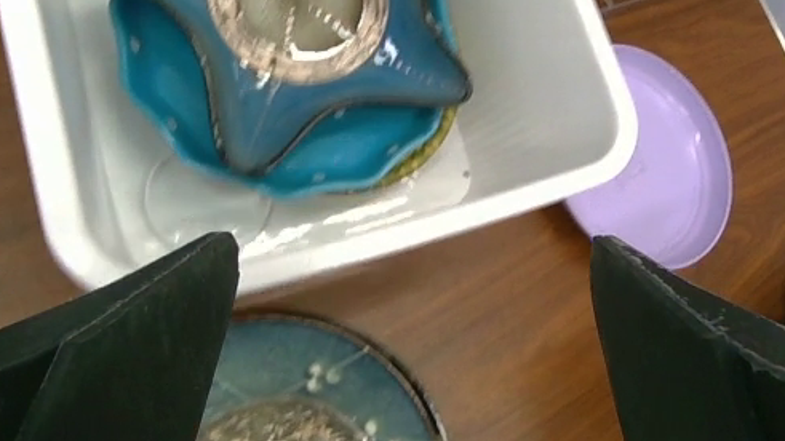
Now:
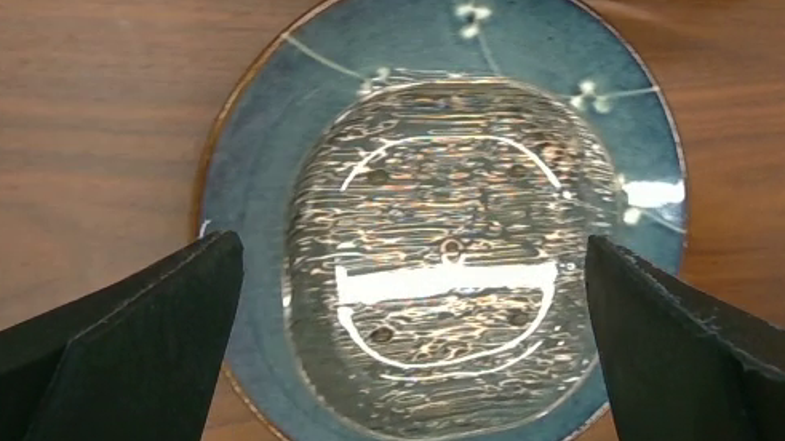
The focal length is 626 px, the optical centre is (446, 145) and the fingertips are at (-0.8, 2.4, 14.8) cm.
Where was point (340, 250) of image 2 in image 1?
out of view
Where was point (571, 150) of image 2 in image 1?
[322, 423]
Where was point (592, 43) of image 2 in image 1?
[304, 339]
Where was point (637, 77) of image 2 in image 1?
[349, 348]
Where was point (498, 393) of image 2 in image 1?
out of view
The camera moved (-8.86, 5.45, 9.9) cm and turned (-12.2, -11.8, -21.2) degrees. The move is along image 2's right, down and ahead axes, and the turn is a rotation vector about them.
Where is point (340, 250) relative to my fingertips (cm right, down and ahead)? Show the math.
In image 1: out of view, so can't triangulate
Depth ≈ 23.7 cm
Right of the camera = (x − centre x) × depth ÷ focal length = (340 − 446) × 23.7 ÷ 626 = -4.0 cm
Down from the camera = (y − centre y) × depth ÷ focal length = (250 − 145) × 23.7 ÷ 626 = 4.0 cm
From the fingertips = (right, down, depth) − fingertips = (-4.0, 4.0, 23.7) − (-0.8, 2.4, 14.8) = (-3.2, 1.6, 8.9) cm
Would closing now pinch that exact spot? no
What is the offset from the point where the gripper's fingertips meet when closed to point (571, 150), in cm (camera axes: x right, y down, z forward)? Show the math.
In image 1: (322, 423)
Lens distortion: small
Without the rotation = (322, 423) rotated by (12.2, 11.8, 21.2) degrees = (393, 237)
Disparity in x = 393 − 571 = -178 px
Pixels from centre = 393 − 446 = -53 px
Depth = (focal length × move right − pixels from centre × move ahead) ÷ disparity = (626 × (-8.86) − (-53) × 9.9) ÷ (-178) = (-5546.36 − (-524.7)) ÷ (-178) = -5021.66 ÷ (-178) = 28.2 cm
Right of the camera = (x − centre x) × depth ÷ focal length = (571 − 446) × 28.2 ÷ 626 = 5.6 cm
Down from the camera = (y − centre y) × depth ÷ focal length = (150 − 145) × 28.2 ÷ 626 = 0.2 cm
From the fingertips = (right, down, depth) − fingertips = (5.6, 0.2, 28.2) − (-0.8, 2.4, 14.8) = (6.4, -2.2, 13.4) cm
Would closing now pinch that exact spot? no
